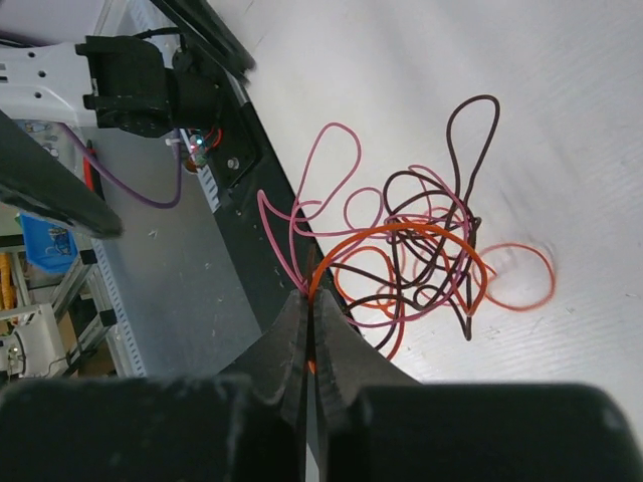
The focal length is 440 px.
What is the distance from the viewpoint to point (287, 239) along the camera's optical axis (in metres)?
0.454

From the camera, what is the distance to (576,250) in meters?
0.278

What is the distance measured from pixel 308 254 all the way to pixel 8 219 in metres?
2.808

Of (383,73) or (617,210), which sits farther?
(383,73)

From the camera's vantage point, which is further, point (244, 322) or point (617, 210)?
point (244, 322)

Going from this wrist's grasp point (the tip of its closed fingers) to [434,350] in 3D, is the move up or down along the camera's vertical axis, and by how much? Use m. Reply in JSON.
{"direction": "down", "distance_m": 0.071}

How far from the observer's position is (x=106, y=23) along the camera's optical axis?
2.210ft

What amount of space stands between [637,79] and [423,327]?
22.0 centimetres

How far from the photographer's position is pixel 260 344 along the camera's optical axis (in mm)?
94

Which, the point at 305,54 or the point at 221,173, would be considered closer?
the point at 305,54

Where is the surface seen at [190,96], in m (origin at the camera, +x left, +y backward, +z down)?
(0.138, -0.456, -0.152)

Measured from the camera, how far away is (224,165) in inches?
19.73

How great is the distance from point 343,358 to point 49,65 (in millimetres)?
426

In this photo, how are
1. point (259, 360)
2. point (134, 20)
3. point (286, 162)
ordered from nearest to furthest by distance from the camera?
1. point (259, 360)
2. point (286, 162)
3. point (134, 20)

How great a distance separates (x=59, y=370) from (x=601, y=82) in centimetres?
104.1

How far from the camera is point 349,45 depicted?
0.376 m

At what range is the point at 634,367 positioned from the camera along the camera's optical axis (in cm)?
26.4

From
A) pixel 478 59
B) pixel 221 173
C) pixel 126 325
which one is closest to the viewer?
pixel 478 59

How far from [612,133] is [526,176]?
0.053 metres

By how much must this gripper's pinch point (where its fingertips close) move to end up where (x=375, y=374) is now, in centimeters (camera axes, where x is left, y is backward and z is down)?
(-1.3, 7.1, 0.5)

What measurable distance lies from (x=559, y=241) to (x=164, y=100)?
1.200 ft

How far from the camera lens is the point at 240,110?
0.479 meters

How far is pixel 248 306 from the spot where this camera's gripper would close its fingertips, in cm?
37.7

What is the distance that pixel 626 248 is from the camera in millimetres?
260

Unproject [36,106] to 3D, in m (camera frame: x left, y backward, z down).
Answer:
(0.252, -0.379, -0.119)

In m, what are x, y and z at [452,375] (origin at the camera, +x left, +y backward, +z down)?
(-0.105, -0.346, 0.107)

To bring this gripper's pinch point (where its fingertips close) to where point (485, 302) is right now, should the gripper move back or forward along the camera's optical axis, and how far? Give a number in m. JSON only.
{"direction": "forward", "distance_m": 0.172}
